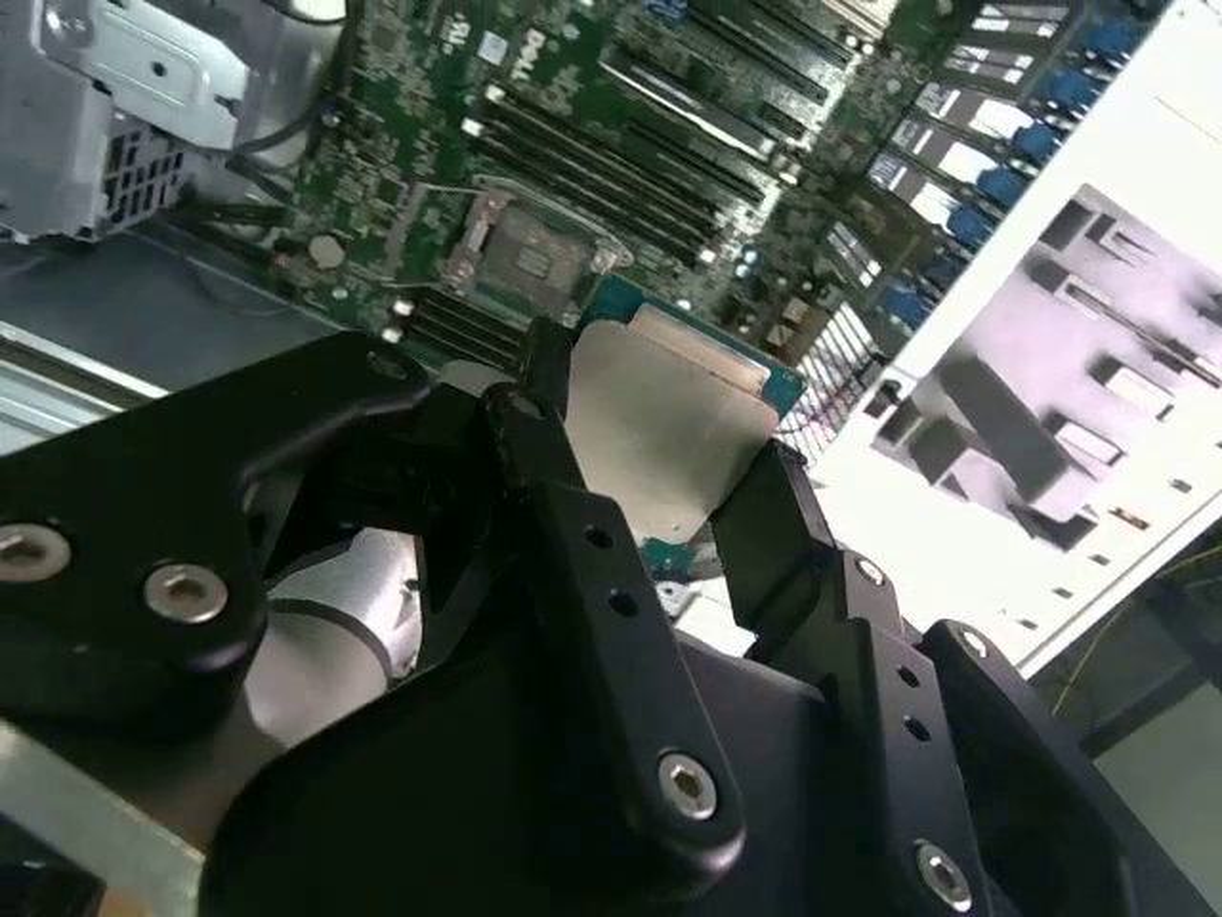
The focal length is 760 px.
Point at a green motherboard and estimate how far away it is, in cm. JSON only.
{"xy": [520, 151], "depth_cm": 42.3}
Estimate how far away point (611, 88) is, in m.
0.408
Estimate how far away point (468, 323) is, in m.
0.478
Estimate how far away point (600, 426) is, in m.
0.145
